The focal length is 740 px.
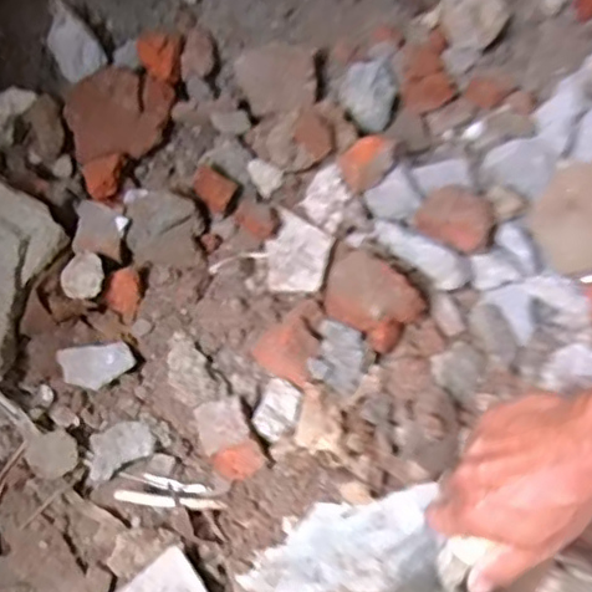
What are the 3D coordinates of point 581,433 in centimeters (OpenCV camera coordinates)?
(15.0, 7.3, 39.3)

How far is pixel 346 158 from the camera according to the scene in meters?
0.69

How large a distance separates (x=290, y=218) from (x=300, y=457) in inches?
8.84

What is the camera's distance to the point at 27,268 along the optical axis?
63.1 centimetres

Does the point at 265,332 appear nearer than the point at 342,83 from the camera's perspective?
Yes

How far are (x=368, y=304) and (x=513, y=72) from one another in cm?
32.4

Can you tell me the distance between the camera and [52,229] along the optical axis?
629 millimetres

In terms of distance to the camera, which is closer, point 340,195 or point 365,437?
point 365,437

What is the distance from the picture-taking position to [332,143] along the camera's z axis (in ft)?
2.27

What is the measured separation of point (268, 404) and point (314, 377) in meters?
0.04

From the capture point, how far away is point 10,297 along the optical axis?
0.62 meters

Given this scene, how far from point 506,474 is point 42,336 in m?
0.42

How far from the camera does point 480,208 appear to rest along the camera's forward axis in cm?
69.8

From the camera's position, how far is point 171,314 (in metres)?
0.66

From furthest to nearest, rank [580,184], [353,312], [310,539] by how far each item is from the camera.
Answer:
[580,184] → [353,312] → [310,539]

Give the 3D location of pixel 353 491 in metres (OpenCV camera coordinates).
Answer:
(0.046, 0.156, 0.587)

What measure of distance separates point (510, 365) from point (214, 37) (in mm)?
438

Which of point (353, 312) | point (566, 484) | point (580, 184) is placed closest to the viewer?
point (566, 484)

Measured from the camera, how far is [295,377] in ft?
1.99

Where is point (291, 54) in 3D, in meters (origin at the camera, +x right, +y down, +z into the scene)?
(-0.005, -0.239, 0.742)

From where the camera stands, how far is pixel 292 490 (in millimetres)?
588

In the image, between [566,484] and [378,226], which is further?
[378,226]

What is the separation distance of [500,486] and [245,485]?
233 millimetres
